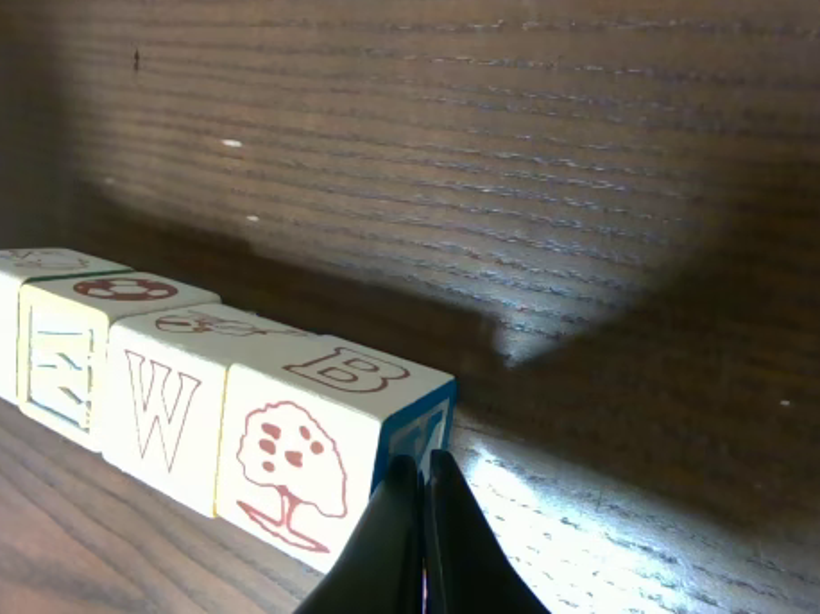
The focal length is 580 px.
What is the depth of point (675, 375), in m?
0.093
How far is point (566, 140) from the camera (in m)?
0.097
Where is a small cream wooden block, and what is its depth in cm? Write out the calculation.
Location: (72, 308)
Opposite edges: (24, 413), (137, 272)
Span in pixels = √((137 - 24)² + (413 - 272)²) = 181 px
Real span ≈ 3.8 cm
Depth = focal length · real span / span in pixels = 580 · 3.8 / 181 = 12.2 cm
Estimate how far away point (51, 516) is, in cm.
18.1
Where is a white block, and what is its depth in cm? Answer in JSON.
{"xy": [328, 407], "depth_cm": 8.9}
